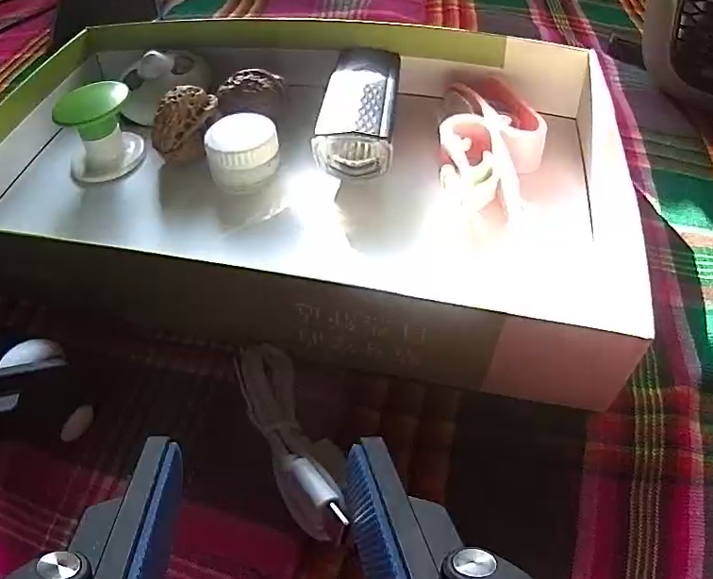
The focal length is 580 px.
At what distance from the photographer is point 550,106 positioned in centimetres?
23.4

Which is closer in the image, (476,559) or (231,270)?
(476,559)

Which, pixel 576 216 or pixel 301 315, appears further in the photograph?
pixel 576 216

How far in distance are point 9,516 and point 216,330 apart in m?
0.080

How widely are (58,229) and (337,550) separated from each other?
156 millimetres

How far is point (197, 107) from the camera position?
208 millimetres

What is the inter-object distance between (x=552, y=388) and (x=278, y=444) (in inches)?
2.83

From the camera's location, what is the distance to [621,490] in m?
0.136

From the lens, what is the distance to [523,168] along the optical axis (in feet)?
0.690

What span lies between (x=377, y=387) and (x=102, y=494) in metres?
0.080

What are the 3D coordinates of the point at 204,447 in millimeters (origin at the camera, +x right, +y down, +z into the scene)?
(-39, 42, 145)

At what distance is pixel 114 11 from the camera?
32.4 centimetres

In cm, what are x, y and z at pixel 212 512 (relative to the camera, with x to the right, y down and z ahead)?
(-3.5, 5.6, 13.4)

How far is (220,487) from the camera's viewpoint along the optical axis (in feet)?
0.454

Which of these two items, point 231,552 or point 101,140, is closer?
point 231,552

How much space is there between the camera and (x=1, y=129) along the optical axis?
20.6 cm

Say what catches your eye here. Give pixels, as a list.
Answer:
- white USB cable (311, 492)

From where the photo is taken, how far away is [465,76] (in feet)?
0.770
